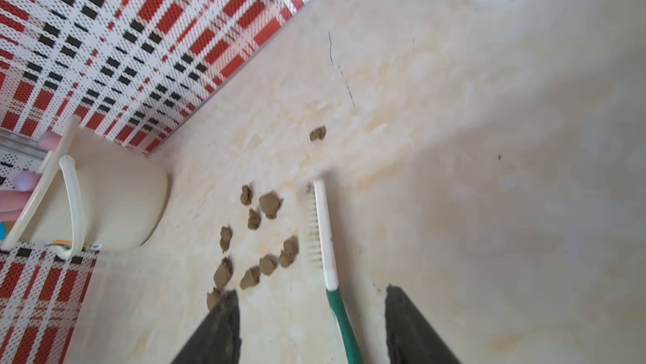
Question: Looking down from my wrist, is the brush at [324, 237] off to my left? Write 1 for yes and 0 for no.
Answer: 0

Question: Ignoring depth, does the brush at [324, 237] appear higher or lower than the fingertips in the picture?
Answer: higher

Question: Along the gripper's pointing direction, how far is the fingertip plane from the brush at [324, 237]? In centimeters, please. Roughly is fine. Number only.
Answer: 13

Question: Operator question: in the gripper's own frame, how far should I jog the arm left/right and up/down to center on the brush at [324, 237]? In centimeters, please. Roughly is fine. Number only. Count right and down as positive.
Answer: 1, 9

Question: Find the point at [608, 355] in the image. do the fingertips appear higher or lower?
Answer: higher

